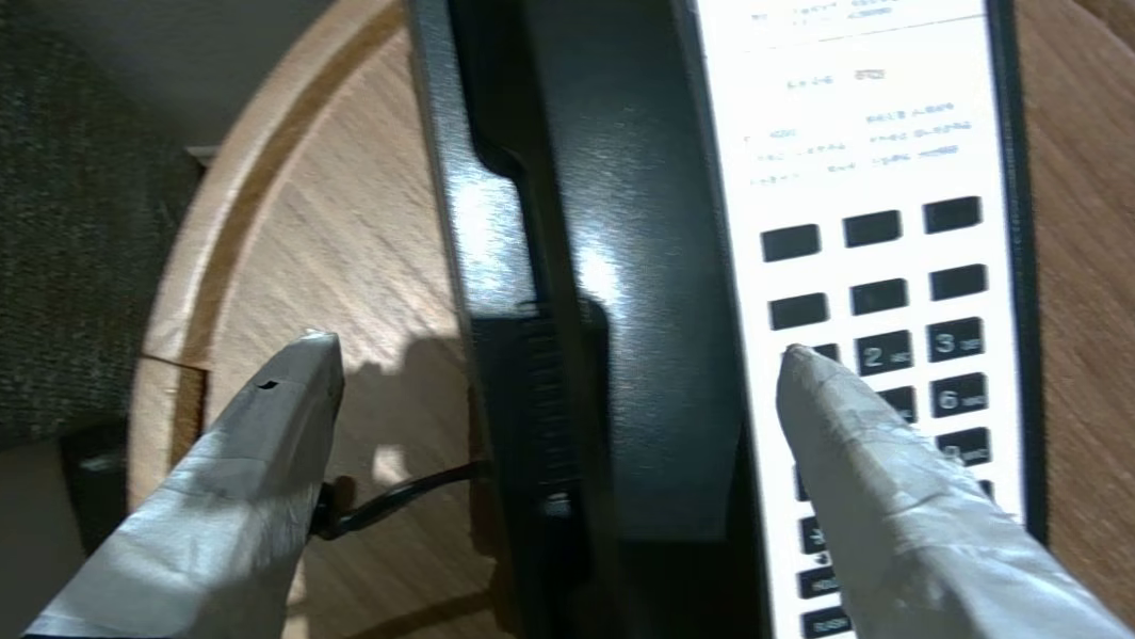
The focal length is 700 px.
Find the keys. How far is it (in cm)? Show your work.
Position in the image: (958, 342)
Edges: (929, 344), (981, 335)
Apparent span = sqrt((981 - 929)^2 + (344 - 335)^2) = 53 px
True span ≈ 1.4 cm
Distance = focal length * true span / apparent span = 700 * 1.4 / 53 = 18.5 cm
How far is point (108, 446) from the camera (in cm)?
50.9
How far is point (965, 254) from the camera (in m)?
0.173
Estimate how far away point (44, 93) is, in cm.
39.7
